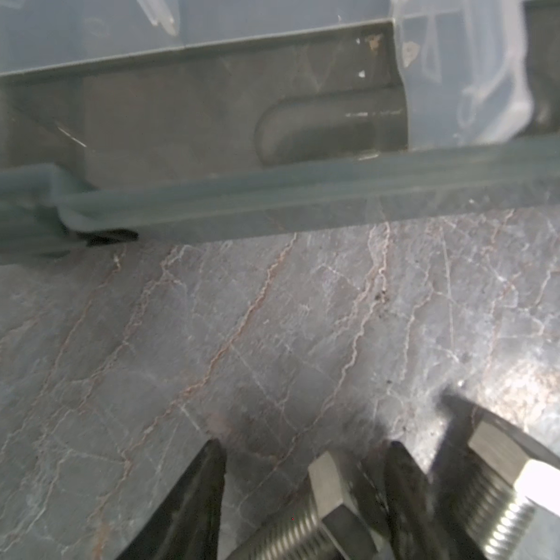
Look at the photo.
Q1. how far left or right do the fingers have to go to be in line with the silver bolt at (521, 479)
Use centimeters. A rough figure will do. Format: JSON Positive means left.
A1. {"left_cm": -5}

